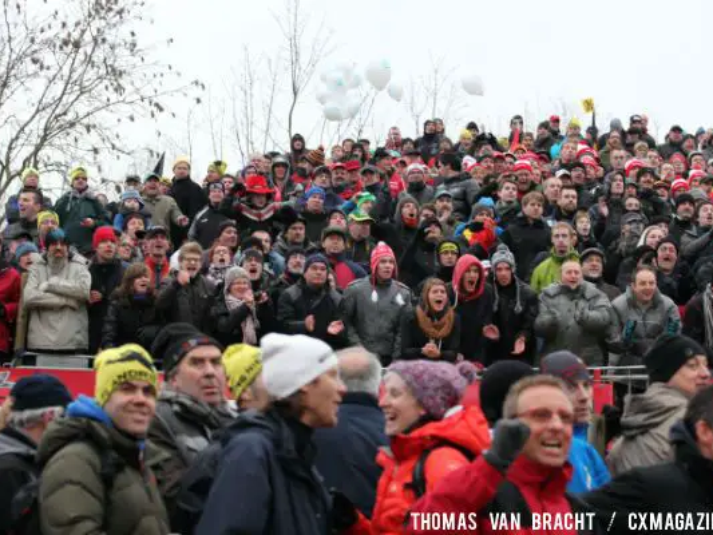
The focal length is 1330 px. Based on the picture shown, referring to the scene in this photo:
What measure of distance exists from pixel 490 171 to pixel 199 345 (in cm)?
1242

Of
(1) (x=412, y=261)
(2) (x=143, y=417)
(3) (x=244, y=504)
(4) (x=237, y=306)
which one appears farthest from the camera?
(1) (x=412, y=261)

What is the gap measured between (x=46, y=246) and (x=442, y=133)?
463 inches

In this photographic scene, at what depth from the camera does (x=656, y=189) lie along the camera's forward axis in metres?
17.9

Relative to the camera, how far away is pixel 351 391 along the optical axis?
6821 millimetres

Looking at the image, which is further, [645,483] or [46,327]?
[46,327]

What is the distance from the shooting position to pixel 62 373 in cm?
1142

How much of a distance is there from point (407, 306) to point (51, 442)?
7346 millimetres

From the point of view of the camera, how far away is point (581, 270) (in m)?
13.6

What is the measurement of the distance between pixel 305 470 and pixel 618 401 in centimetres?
713

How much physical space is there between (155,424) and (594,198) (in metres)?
11.5

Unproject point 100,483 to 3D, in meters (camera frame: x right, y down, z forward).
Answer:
(-1.11, 0.94, 5.77)

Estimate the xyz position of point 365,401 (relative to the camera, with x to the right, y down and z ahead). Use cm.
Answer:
(5, 69, 679)

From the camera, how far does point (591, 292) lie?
13110 millimetres

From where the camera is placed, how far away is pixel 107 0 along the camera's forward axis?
23.1 m

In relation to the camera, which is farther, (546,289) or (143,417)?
(546,289)

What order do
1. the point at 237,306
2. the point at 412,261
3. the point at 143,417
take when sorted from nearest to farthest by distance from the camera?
the point at 143,417 < the point at 237,306 < the point at 412,261

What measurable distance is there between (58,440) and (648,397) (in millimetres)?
3146

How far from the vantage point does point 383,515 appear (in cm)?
598

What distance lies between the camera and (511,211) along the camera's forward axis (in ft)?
53.0

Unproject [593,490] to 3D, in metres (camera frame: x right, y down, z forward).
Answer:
(1.09, 1.02, 6.09)

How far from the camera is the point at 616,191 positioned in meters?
16.9

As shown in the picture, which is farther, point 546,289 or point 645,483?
point 546,289
